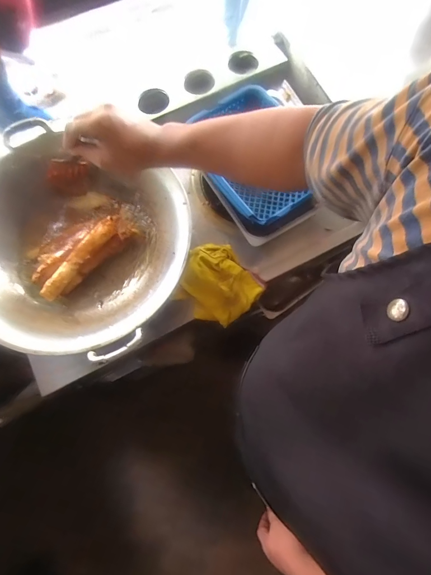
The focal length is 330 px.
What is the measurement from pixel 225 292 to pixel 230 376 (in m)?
0.724

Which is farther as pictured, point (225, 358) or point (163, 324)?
point (225, 358)

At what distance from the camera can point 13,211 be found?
2.218 ft

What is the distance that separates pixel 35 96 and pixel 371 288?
2833mm

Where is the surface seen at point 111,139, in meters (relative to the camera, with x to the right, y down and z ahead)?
(-0.141, -0.200, 0.451)

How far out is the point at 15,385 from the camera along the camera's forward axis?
0.844 m

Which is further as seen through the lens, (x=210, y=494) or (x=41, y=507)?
(x=210, y=494)

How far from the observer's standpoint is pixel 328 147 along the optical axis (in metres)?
0.359

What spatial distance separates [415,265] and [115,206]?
0.679 meters

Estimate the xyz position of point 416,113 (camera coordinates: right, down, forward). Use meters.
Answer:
(0.143, -0.124, 0.238)

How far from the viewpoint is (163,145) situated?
1.518 feet

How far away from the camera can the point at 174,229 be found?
2.221 feet

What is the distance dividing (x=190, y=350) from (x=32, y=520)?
0.924m

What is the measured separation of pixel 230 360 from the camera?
128.8cm

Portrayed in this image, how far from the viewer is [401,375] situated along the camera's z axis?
20.9 centimetres

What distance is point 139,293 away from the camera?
0.696 meters

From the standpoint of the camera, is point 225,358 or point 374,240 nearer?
point 374,240

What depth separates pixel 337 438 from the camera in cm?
26.3

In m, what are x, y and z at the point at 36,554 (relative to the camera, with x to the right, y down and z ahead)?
(-0.628, 0.934, 1.171)

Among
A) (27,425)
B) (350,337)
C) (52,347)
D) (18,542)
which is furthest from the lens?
(27,425)

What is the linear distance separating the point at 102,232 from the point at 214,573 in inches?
53.29

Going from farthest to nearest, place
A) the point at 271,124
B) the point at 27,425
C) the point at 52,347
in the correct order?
the point at 27,425
the point at 52,347
the point at 271,124

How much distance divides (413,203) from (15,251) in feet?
2.402
